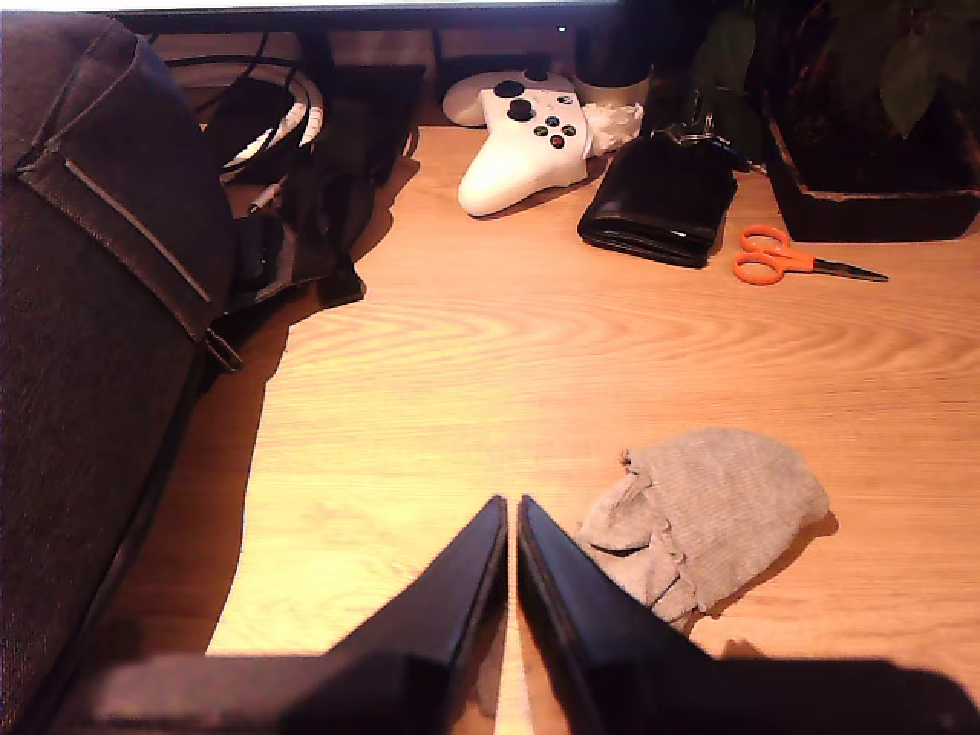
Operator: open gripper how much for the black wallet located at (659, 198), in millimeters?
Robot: 89
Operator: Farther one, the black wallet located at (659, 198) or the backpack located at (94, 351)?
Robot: black wallet
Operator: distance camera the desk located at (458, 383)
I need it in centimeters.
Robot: 42
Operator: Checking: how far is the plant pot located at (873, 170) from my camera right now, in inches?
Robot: 18
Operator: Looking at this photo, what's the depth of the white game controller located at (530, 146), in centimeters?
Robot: 50
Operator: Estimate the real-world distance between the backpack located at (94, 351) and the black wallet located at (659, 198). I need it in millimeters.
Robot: 349
